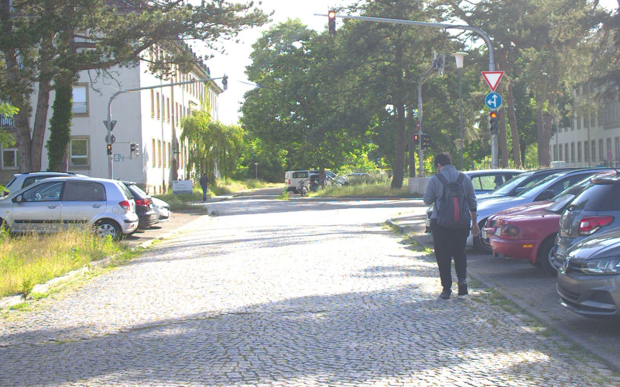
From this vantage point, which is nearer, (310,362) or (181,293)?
(310,362)

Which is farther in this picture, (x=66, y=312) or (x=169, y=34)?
(x=169, y=34)

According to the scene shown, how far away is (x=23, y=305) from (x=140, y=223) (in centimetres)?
1117

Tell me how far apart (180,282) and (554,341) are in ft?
21.8

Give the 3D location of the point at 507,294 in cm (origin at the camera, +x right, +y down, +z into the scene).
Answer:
(241, 123, 1370)

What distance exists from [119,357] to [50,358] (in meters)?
0.61

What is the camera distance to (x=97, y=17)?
4272cm

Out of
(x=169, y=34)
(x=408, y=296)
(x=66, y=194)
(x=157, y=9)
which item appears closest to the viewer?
(x=408, y=296)

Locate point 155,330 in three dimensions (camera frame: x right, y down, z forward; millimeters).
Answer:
(-1530, 1343, 11071)

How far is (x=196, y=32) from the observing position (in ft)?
138

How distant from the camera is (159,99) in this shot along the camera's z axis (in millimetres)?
77417

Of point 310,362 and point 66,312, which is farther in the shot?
point 66,312

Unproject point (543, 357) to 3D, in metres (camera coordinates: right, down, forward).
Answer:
(1.95, 1.36, 9.36)

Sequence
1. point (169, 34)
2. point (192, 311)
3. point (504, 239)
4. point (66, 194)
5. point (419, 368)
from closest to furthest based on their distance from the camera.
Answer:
point (419, 368) < point (192, 311) < point (504, 239) < point (66, 194) < point (169, 34)

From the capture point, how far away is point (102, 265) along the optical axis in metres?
19.1

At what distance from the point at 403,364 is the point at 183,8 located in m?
33.3

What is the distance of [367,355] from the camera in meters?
9.12

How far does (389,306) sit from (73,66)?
3007 cm

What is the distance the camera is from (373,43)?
230ft

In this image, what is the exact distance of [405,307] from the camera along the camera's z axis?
41.4ft

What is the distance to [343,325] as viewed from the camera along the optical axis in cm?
1097

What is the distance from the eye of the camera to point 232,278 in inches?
620

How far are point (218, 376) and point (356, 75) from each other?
62.0m
